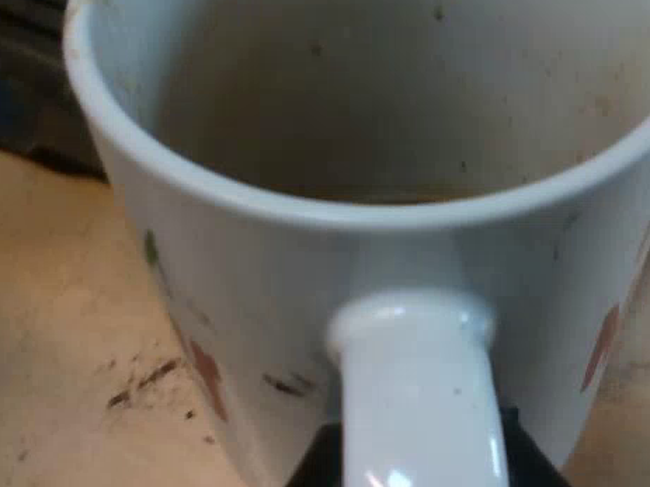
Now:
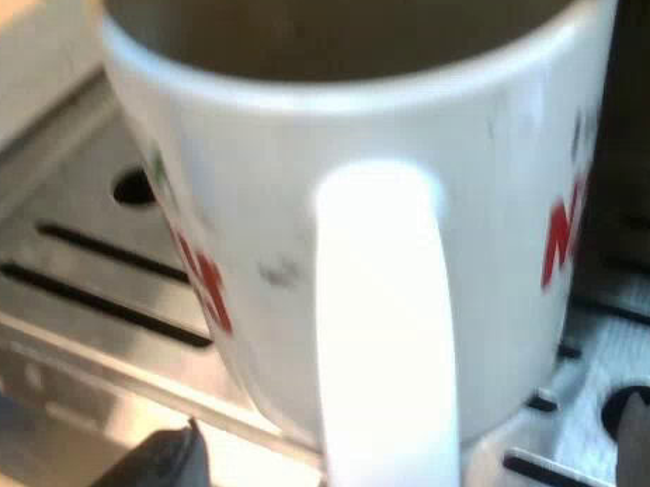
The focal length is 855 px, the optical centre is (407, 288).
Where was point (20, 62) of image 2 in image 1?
out of view
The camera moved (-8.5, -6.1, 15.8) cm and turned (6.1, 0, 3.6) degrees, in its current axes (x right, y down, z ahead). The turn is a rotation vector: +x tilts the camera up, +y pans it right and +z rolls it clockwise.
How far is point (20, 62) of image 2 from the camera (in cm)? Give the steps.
Match in image 1: out of view, so can't triangulate
Depth ≈ 30.0 cm
